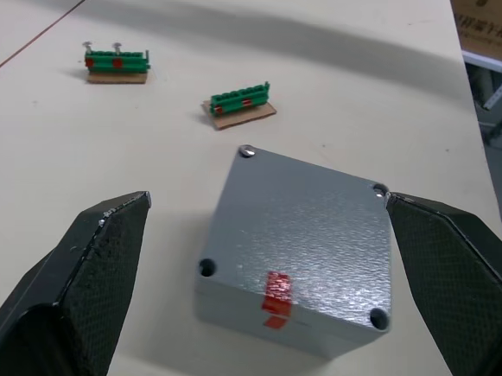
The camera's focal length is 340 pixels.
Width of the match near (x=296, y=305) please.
I can't tell, because I don't see any match.

Point to the grey box, then give the depth in millimetres.
(x=277, y=302), 125mm

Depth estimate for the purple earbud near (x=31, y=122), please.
I don't see the purple earbud anywhere in the frame.

Where in the image do you see the lid, and how far from the camera (in millimetres)?
(x=306, y=224), 143mm

